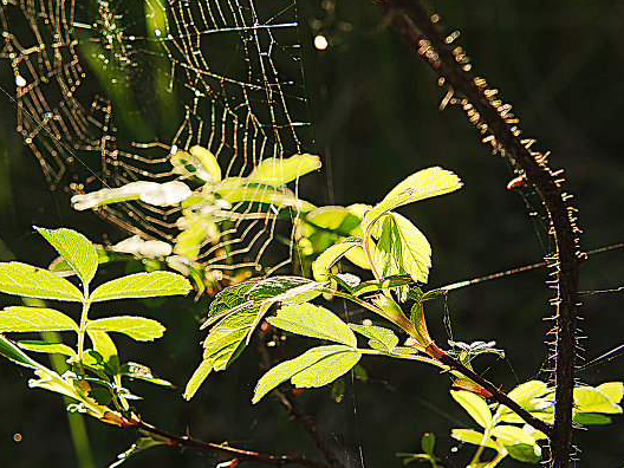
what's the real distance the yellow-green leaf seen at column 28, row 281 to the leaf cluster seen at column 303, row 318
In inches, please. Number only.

2.5

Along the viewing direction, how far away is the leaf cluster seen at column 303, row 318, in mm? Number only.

280

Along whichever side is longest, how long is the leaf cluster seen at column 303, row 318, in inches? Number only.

2.8

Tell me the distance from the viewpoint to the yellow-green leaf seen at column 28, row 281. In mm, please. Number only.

301

